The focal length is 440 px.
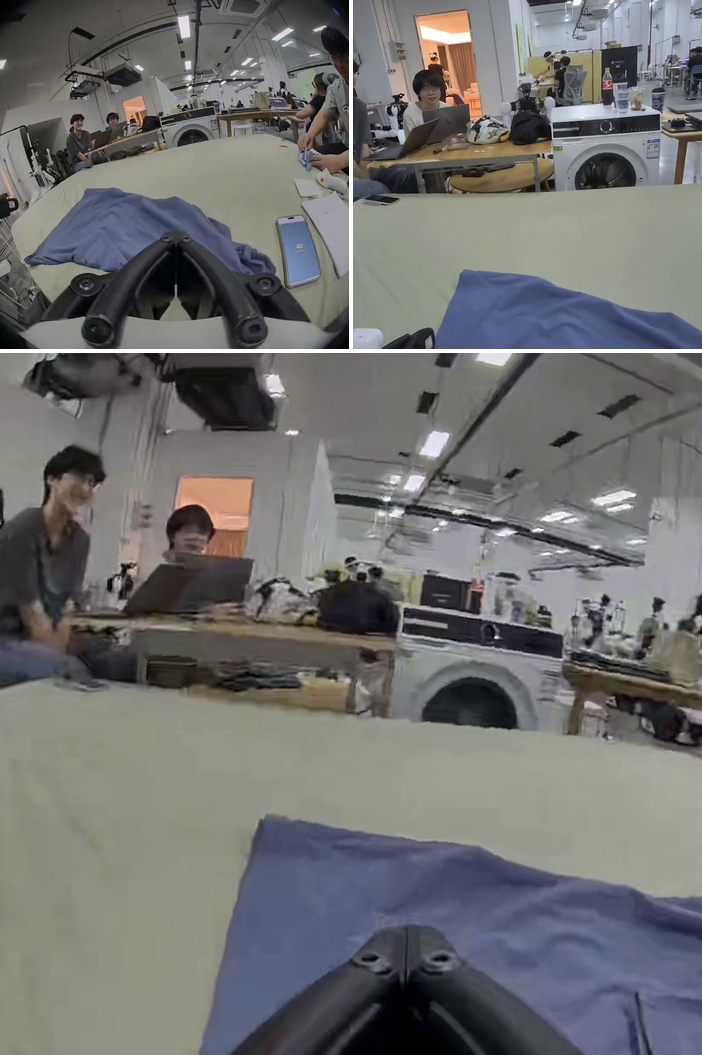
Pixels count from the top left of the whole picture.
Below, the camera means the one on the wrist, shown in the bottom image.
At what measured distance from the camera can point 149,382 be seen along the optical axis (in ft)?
15.15

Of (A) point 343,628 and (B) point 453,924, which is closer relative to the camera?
(B) point 453,924

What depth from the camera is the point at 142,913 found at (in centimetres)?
33.5

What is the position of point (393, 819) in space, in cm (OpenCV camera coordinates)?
(5.5, 15.4, 57.6)

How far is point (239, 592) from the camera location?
156.6 cm

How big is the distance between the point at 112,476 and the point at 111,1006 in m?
6.46

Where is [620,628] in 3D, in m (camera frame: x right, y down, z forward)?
(4.211, -1.275, 6.097)

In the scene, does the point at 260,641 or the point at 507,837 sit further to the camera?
the point at 260,641

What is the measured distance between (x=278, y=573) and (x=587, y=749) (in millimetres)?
5637

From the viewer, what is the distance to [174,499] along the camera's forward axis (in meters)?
5.66

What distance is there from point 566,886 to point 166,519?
6656 mm

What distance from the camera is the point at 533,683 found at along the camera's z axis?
55.96 inches

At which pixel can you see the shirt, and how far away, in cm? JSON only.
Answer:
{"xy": [498, 944], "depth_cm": 33.6}

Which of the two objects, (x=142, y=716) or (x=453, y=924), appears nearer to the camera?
(x=453, y=924)

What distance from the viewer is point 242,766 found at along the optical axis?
69.6 centimetres

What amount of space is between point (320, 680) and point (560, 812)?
1.61 m

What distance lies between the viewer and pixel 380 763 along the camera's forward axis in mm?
799

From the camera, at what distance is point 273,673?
2.04 meters
